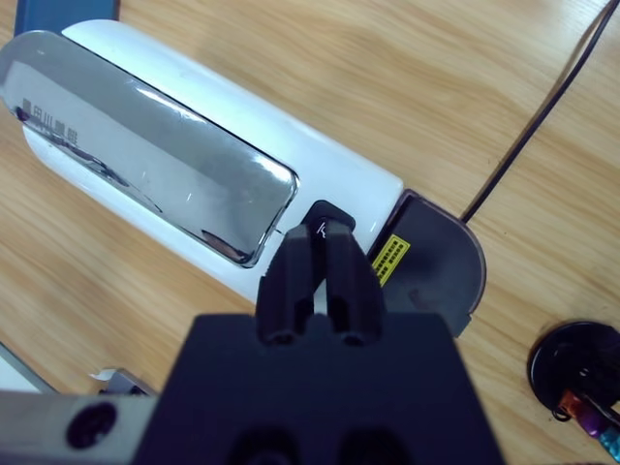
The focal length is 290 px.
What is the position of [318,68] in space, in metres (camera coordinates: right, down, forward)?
(0.000, -0.204, 0.330)

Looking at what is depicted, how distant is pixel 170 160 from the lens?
0.13 metres

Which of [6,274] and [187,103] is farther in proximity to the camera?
[6,274]

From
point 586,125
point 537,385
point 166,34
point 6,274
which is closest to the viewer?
point 586,125

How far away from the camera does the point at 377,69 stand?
321mm

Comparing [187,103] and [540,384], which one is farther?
[540,384]

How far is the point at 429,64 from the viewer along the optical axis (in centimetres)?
31.2

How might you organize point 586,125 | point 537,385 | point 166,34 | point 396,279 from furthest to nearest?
point 166,34 > point 537,385 > point 586,125 > point 396,279

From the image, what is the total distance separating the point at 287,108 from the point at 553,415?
18.31 inches

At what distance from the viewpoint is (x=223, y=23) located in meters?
0.34

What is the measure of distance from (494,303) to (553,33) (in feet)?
0.97

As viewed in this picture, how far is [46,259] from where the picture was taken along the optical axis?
1.338 ft

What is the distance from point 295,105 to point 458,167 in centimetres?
19.8

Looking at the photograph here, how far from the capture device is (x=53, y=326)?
16.37 inches

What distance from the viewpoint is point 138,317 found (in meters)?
0.39

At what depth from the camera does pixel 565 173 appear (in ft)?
0.99

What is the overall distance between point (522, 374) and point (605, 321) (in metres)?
0.11

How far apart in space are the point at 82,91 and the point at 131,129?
3.1cm

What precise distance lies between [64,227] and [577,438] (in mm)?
708

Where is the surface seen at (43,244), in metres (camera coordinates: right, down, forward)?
(-0.396, -0.002, 0.406)

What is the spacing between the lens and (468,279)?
6.54 inches

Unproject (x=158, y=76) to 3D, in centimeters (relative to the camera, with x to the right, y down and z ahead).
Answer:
(-7.7, -8.2, 13.7)

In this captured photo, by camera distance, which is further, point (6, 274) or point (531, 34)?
point (6, 274)
